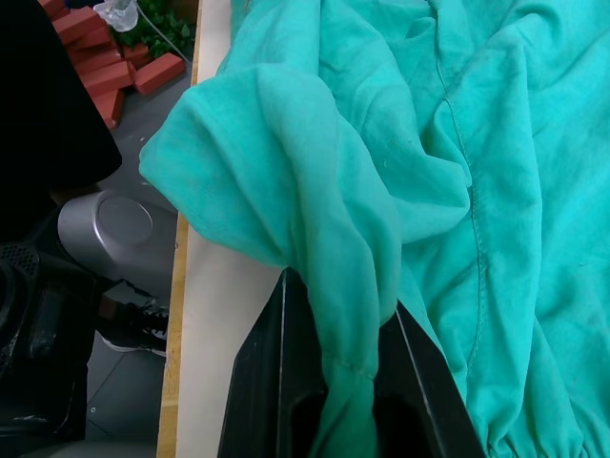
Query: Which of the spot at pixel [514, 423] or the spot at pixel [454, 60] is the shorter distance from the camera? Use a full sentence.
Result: Of the spot at pixel [514, 423] and the spot at pixel [454, 60], the one in front from the camera's view is the spot at pixel [514, 423].
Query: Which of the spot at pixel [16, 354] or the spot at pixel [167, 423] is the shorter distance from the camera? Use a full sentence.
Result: Of the spot at pixel [16, 354] and the spot at pixel [167, 423], the one in front from the camera's view is the spot at pixel [167, 423].
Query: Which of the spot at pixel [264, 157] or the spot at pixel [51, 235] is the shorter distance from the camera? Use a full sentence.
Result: Of the spot at pixel [264, 157] and the spot at pixel [51, 235], the one in front from the camera's view is the spot at pixel [264, 157].
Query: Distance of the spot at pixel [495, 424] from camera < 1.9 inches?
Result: no
